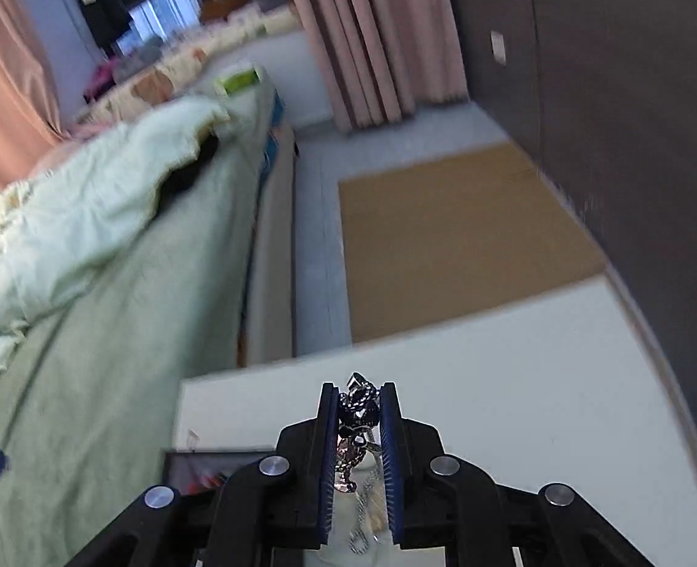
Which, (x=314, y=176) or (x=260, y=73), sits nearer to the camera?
(x=260, y=73)

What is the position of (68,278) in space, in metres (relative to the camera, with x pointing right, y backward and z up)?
(-0.547, -0.585, 0.016)

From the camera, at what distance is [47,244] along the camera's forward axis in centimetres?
60.2

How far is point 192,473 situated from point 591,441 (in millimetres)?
315

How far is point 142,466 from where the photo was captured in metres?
0.325

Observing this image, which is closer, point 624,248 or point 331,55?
point 624,248

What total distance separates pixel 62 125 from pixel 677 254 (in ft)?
7.613

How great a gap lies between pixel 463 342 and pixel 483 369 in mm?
32

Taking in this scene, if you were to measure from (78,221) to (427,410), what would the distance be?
75.2 centimetres

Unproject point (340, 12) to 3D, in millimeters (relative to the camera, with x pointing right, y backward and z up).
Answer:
(-37, -1178, 1049)

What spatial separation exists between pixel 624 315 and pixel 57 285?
2.880 ft

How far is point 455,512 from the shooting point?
0.059 m

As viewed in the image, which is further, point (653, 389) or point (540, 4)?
point (540, 4)

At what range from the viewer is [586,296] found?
11.84 inches

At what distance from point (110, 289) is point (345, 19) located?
1278mm

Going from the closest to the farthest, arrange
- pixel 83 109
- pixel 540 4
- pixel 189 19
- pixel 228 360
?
pixel 228 360 → pixel 540 4 → pixel 83 109 → pixel 189 19

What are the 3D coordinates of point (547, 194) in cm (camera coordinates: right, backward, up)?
(62.0, -103.7, 28.3)

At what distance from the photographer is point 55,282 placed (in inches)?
22.58

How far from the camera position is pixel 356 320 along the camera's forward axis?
0.953 meters

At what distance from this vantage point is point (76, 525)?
28.4cm

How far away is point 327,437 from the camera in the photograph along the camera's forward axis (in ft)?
0.283

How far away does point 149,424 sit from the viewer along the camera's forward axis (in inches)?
14.15

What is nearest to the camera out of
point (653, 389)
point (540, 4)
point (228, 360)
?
point (653, 389)
